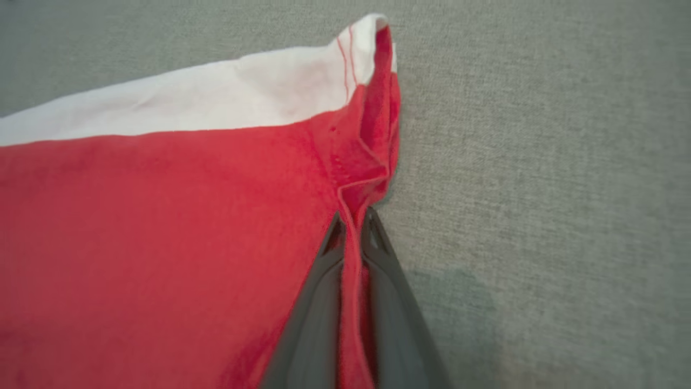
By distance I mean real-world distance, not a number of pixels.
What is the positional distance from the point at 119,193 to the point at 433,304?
0.139 m

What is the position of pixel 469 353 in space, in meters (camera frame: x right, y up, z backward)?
(0.039, -0.051, -0.083)

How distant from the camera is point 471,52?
125mm

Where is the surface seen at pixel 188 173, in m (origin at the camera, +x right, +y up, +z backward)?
(-0.068, 0.009, -0.115)

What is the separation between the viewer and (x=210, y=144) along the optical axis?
0.118 metres

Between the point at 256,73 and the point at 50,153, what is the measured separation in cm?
11.7

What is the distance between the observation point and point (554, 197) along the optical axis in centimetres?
9.4

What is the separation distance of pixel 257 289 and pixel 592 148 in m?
0.135

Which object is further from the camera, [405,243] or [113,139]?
[113,139]

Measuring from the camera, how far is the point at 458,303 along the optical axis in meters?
0.088

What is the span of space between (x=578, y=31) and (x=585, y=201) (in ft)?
0.294

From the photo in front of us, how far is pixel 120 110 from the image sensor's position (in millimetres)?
133

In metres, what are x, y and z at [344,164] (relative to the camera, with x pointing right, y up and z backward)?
(0.000, 0.010, -0.093)

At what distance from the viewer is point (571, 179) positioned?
3.75 inches

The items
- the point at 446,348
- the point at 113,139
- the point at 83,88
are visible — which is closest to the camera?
the point at 446,348

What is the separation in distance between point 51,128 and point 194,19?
0.110m

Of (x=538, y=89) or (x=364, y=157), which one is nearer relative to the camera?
(x=364, y=157)

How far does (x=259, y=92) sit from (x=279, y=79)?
0.041ft

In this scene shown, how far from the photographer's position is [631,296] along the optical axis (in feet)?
0.262

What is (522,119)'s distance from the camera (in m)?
0.107

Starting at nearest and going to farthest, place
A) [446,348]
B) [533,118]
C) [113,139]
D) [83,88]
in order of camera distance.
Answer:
[446,348], [533,118], [113,139], [83,88]

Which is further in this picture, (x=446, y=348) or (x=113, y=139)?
(x=113, y=139)

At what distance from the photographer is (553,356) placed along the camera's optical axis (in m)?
0.079
